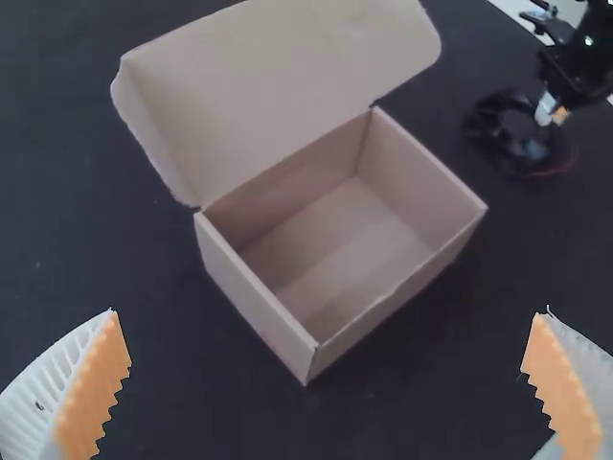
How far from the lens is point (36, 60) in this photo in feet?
1.777

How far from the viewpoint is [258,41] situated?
0.379 m

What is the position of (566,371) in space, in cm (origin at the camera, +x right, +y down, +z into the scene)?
(5.2, 2.9, 10.2)

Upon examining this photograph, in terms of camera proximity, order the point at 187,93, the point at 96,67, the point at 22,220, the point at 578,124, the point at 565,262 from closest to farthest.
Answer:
1. the point at 187,93
2. the point at 22,220
3. the point at 565,262
4. the point at 96,67
5. the point at 578,124

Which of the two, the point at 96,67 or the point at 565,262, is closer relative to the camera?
the point at 565,262

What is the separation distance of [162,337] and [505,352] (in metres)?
0.286

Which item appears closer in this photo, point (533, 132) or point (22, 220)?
point (22, 220)

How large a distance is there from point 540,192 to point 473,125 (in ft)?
0.334

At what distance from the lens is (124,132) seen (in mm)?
494

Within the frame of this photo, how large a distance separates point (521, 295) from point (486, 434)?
0.137m

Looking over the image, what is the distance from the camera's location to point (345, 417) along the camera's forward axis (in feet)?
1.252

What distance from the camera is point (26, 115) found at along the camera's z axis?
493 mm

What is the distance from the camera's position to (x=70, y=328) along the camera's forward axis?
1.263ft

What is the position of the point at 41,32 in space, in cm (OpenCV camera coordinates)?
(-40.3, -28.9, 57.2)

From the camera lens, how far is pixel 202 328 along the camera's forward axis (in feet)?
1.324

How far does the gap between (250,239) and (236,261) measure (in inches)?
3.97

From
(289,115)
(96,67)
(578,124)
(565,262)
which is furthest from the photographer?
(578,124)

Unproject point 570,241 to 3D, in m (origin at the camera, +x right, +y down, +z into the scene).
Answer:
(0.247, 0.002, 0.495)

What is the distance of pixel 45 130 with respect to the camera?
48.5 cm

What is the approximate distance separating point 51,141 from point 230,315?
280 mm

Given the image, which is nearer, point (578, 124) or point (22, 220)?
point (22, 220)

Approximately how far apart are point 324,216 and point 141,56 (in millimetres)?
217

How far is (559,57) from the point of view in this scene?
1.354ft
